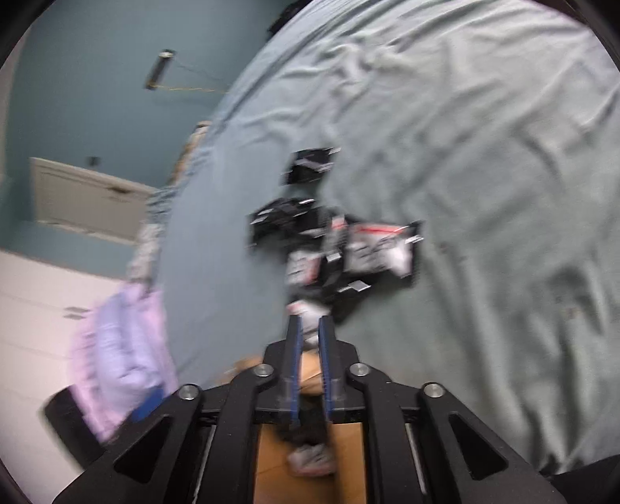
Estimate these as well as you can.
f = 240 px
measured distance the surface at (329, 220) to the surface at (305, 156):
102 millimeters
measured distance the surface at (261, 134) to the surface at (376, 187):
329 millimeters
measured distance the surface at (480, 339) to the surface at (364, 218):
155 millimeters
